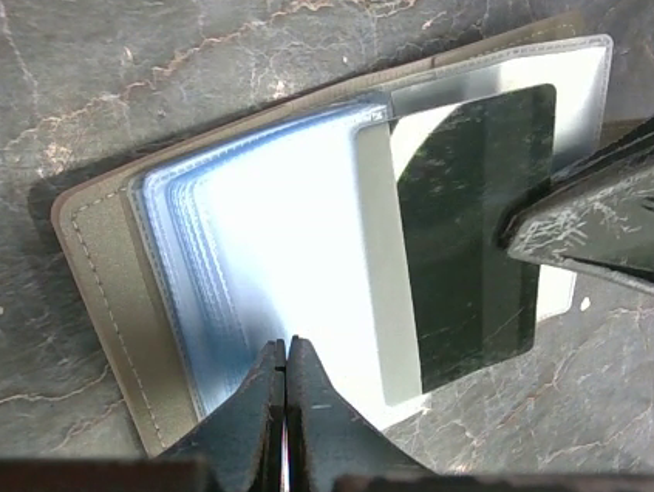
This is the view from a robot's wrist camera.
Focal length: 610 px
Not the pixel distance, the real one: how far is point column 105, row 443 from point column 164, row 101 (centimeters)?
7.7 cm.

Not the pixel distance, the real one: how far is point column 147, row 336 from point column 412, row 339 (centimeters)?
7.5 cm.

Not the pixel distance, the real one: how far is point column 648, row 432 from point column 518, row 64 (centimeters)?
28.5 cm.

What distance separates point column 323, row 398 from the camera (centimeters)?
10.4 cm.

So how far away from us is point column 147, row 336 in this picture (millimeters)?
130 mm.

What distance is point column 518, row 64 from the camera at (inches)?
6.4 in.

